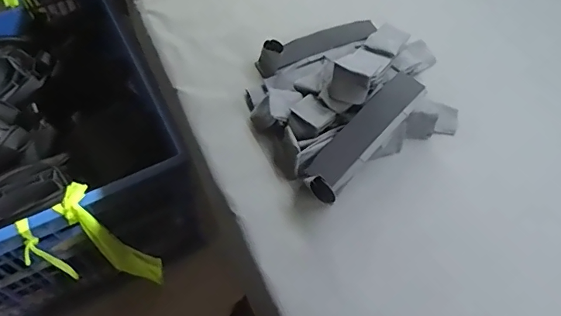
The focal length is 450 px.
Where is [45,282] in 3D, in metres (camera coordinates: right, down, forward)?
(-0.601, 0.318, 1.112)

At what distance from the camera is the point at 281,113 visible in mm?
560

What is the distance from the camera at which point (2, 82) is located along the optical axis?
3.679ft

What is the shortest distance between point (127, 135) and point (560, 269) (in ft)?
2.97

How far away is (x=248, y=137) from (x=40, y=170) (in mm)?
621

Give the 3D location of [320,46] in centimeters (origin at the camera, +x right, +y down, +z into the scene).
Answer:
(5.7, -16.4, 65.7)

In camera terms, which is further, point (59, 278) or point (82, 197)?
point (59, 278)

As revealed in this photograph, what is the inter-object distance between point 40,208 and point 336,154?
658mm

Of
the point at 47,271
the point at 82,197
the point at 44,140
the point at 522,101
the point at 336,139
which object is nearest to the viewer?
the point at 336,139

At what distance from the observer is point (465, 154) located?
68.6 centimetres

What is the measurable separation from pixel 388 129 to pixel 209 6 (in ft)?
1.26

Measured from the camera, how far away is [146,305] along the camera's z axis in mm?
1315

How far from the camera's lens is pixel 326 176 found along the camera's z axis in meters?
0.53

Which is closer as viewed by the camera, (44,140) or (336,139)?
(336,139)

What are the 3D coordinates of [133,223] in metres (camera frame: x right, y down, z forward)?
(-0.359, 0.160, 1.067)

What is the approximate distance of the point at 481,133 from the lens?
0.68m

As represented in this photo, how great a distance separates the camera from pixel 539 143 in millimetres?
649

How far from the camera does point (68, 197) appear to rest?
84.6 centimetres

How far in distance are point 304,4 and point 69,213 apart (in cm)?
59.0

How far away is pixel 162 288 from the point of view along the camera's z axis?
132.2 cm

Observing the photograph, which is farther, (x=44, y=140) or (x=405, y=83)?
(x=44, y=140)

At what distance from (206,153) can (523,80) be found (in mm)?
479

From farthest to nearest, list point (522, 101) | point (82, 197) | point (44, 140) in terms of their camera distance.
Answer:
point (44, 140)
point (82, 197)
point (522, 101)
